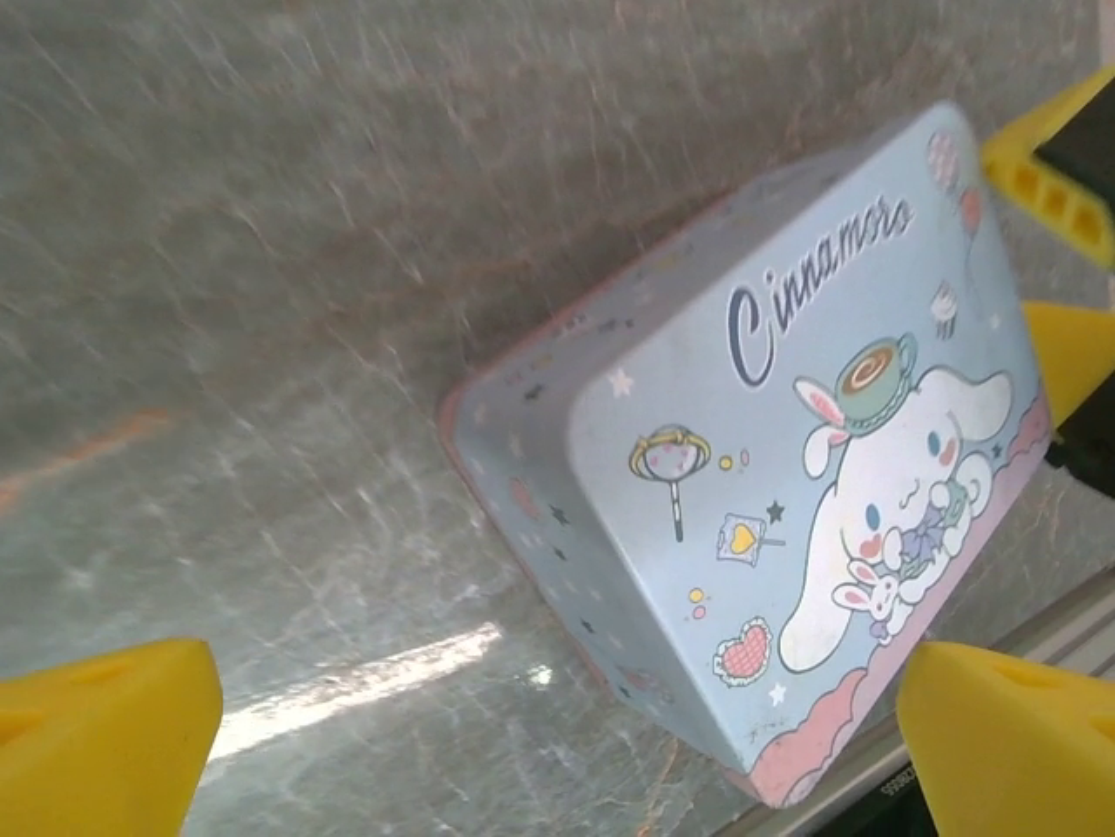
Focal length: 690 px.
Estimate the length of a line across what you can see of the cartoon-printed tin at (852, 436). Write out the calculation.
Actual span ≈ 17.9 cm
Edges: (570, 632), (1021, 319)
Span in pixels = sqrt((1021 - 570)^2 + (632 - 319)^2) = 549 px
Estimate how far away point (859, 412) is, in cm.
18.1
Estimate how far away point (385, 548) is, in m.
0.194
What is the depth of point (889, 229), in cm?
18.6
